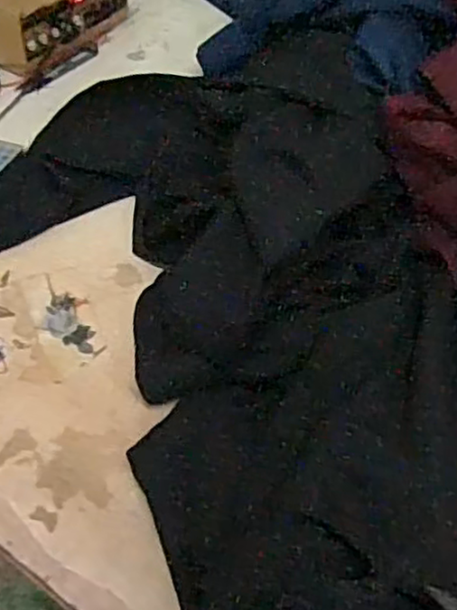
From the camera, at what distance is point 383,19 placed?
0.595 meters

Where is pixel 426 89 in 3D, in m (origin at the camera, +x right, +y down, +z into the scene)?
(0.160, -0.174, 0.549)

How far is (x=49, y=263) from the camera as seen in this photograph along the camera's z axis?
564mm

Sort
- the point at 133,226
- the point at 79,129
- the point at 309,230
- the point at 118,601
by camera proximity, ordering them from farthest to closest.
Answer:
1. the point at 79,129
2. the point at 133,226
3. the point at 309,230
4. the point at 118,601

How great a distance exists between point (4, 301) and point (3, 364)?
6.0 cm

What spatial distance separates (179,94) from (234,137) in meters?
0.099

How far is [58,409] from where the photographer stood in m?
0.478

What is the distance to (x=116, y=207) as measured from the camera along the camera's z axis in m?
0.593

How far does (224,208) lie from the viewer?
0.552 m

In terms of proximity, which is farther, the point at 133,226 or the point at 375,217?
the point at 133,226

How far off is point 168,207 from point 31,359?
16.8 centimetres

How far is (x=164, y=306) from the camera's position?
507 millimetres

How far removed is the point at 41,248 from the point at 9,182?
9.2 centimetres

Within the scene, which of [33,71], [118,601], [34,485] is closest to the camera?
[118,601]

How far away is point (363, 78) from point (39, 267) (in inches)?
12.38

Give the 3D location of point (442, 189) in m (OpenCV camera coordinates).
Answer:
(0.159, -0.087, 0.515)

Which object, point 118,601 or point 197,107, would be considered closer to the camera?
point 118,601

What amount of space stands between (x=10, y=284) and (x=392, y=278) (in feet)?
0.977

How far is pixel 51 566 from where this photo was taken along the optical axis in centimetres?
41.2

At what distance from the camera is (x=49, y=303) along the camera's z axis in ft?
1.753

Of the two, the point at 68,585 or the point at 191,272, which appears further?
the point at 191,272

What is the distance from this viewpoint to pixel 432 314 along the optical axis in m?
0.485

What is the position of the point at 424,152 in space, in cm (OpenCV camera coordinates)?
(15.0, -11.7, 52.7)
